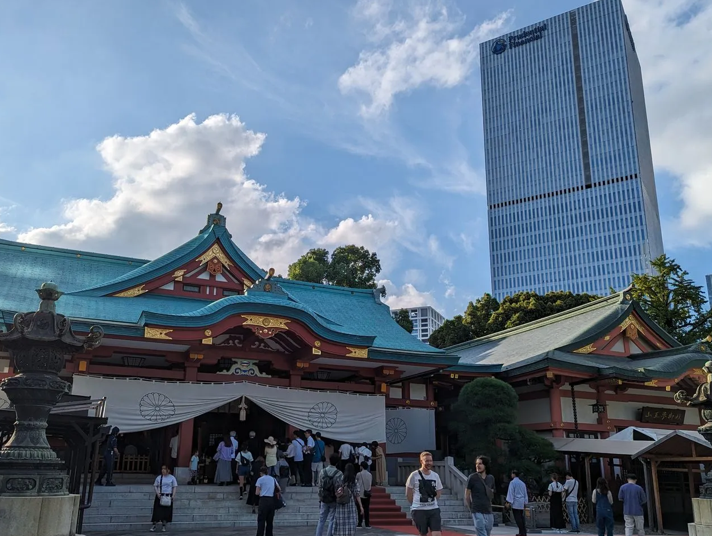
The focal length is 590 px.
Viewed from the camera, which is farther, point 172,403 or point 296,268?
point 296,268

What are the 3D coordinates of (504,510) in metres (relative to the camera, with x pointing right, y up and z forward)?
(4.04, -6.64, 15.98)

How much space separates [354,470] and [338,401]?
6985 millimetres

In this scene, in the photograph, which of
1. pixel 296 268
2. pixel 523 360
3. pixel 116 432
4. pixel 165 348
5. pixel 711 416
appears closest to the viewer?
pixel 711 416

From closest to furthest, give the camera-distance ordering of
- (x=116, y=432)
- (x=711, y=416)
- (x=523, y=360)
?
(x=711, y=416), (x=116, y=432), (x=523, y=360)

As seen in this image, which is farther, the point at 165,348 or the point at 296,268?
the point at 296,268

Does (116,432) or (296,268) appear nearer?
(116,432)

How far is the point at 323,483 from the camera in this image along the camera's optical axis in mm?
10427

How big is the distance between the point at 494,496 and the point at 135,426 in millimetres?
10543

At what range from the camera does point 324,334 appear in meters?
17.3

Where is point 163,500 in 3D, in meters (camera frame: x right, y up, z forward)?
(-4.10, -4.96, 12.02)

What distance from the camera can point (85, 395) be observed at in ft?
49.6

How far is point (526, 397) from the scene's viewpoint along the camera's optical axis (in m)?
21.8

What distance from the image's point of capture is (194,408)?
15894mm

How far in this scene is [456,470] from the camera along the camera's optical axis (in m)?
17.0

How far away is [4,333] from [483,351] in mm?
24060

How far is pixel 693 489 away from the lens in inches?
587

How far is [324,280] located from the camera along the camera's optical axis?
126 ft

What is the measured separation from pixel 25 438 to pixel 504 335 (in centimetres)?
2577

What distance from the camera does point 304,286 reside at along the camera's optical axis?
2468cm

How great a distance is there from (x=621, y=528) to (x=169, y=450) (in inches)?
500

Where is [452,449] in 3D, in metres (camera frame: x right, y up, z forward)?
(3.62, -6.90, 22.07)

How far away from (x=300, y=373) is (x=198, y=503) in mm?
5553
